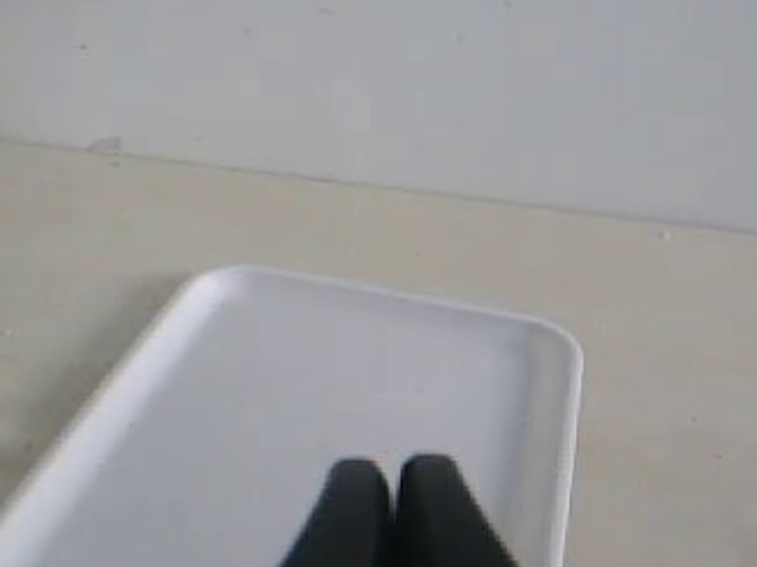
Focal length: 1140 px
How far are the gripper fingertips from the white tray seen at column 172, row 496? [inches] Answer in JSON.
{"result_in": 13.1}
